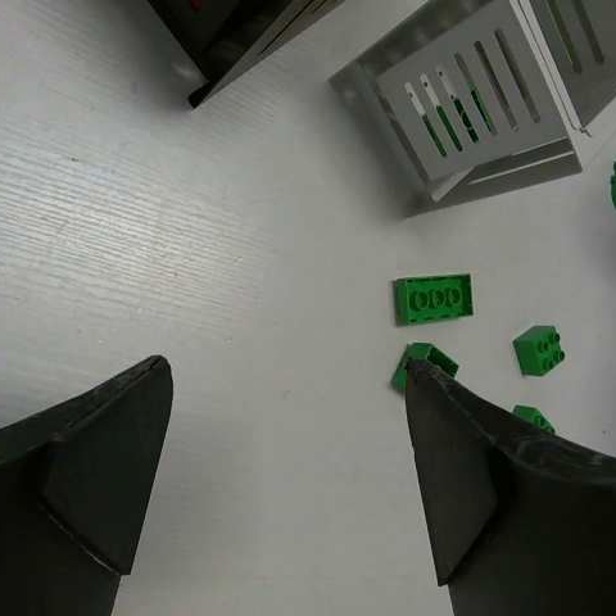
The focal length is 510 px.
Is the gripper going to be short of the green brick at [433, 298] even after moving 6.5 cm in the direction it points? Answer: yes
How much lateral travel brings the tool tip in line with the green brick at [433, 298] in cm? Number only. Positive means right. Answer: +9.4
